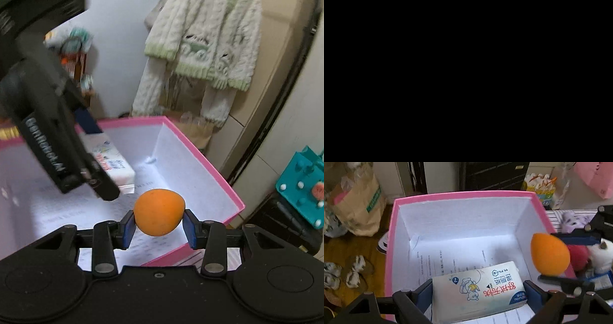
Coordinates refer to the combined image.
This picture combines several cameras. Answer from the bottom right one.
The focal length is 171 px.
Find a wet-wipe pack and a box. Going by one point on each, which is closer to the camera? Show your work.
Wet-wipe pack: at (478, 291), depth ~ 13.6 cm
Box: at (394, 239), depth ~ 18.5 cm
Compare the depths: 13.6 < 18.5
Closer to the camera: wet-wipe pack
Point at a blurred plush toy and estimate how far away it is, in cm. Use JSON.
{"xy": [600, 253], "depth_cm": 27.3}
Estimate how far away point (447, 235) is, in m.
0.291
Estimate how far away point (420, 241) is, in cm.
28.8
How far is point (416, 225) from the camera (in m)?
0.256
